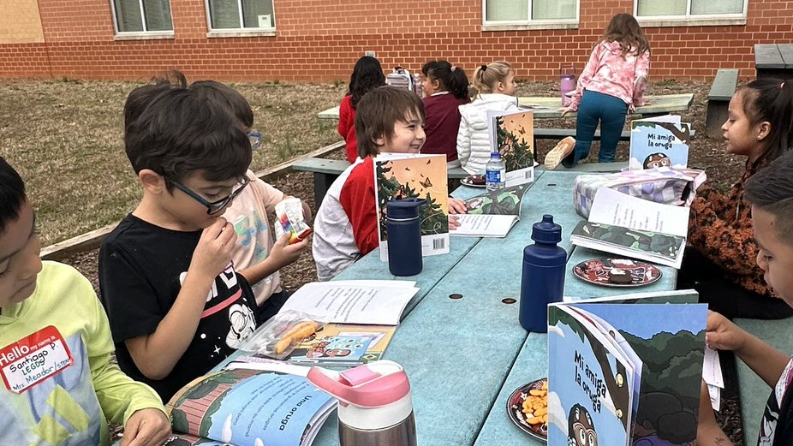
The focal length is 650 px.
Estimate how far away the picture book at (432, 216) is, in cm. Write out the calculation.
Edge pixels: (385, 154), (385, 261)
Actual size ≈ 39.7 cm
Size in the image = 261 - 154 = 107 px
Distance = focal length × actual size / size in the image = 650 × 39.7 / 107 = 241.2 cm
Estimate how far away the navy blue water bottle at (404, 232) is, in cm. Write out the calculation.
Edge pixels: (404, 198), (403, 277)
Actual size ≈ 27.0 cm
Size in the image = √((404 - 403)² + (277 - 198)²) = 79 px
Distance = focal length × actual size / size in the image = 650 × 27.0 / 79 = 222.2 cm
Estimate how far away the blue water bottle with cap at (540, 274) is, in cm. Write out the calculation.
Edge pixels: (548, 215), (538, 333)
Actual size ≈ 32.1 cm
Size in the image = √((548 - 538)² + (333 - 215)²) = 118 px
Distance = focal length × actual size / size in the image = 650 × 32.1 / 118 = 176.8 cm
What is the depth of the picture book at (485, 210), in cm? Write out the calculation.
Edge pixels: (449, 229), (532, 184)
Actual size ≈ 41.3 cm
Size in the image = √((532 - 449)² + (229 - 184)²) = 94 px
Distance = focal length × actual size / size in the image = 650 × 41.3 / 94 = 285.6 cm
